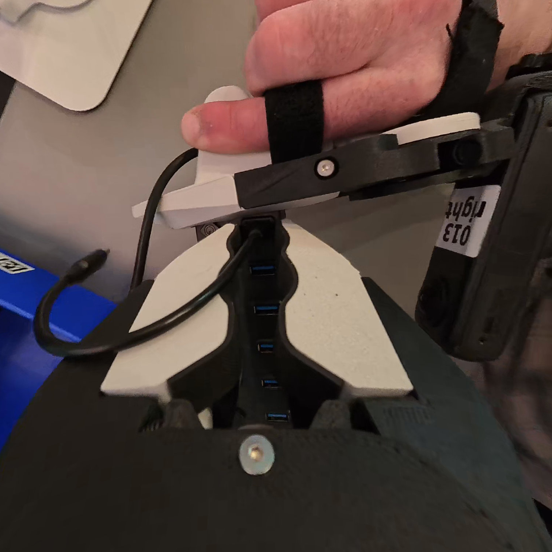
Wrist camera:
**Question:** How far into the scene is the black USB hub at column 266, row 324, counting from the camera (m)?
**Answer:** 0.159 m

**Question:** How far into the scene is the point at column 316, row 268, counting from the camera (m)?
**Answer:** 0.098 m

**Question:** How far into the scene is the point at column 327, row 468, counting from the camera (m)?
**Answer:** 0.051 m

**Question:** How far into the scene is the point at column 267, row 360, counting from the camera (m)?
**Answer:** 0.164 m

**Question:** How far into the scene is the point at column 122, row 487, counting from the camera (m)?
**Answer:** 0.047 m

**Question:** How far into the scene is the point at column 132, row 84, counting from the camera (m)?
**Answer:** 0.261 m

